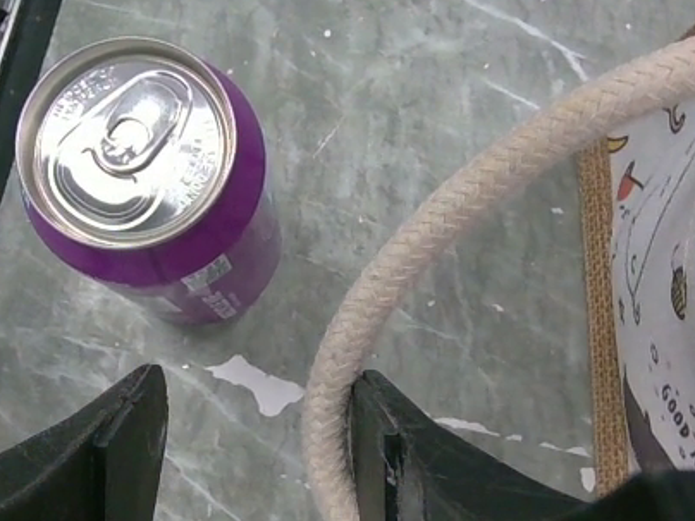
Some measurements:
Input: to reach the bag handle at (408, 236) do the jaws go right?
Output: yep
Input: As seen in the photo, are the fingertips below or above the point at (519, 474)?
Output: above
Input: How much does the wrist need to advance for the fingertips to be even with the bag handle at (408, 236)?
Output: approx. 8 mm
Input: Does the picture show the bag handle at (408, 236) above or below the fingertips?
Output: above
